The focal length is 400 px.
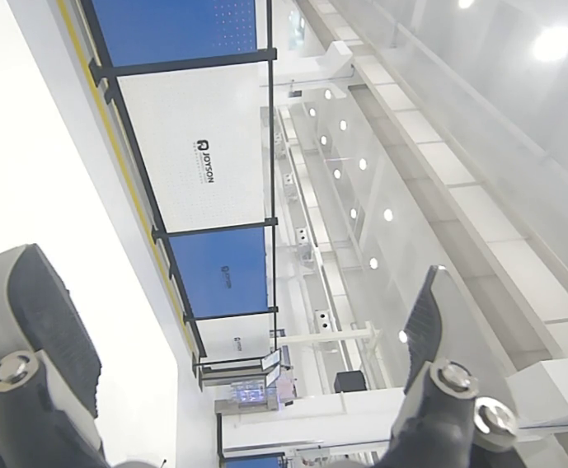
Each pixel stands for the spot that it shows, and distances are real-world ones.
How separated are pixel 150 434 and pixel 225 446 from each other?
4.154 meters

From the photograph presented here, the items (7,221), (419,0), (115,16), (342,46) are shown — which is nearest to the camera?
(7,221)

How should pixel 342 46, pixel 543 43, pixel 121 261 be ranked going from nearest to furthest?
pixel 121 261
pixel 543 43
pixel 342 46

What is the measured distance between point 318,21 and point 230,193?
462.9 centimetres

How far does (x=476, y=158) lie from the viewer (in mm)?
4435

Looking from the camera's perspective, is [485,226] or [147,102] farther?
[485,226]

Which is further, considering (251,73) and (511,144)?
(511,144)

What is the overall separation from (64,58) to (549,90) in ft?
12.479

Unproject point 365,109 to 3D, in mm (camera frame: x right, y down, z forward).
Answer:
(1228, -1911, 5988)

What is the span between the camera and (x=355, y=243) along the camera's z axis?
20.907 feet

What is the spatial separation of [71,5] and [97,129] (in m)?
0.664

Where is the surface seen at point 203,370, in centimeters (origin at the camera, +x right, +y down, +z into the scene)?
(-96.1, 162.1, 425.2)

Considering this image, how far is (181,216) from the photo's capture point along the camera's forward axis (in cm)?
280.0

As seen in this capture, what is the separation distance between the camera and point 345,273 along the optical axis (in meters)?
6.236

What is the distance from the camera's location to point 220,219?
286.8 cm

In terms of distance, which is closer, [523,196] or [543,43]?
[543,43]

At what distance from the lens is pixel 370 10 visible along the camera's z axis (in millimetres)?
5797

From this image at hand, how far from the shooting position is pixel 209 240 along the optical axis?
118.28 inches

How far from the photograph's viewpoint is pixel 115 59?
2224mm

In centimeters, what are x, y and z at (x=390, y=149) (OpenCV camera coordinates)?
(149.0, -119.5, 557.3)

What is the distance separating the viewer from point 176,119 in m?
2.312

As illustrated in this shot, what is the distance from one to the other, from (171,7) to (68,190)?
2095 millimetres

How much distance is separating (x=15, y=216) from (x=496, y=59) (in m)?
4.653
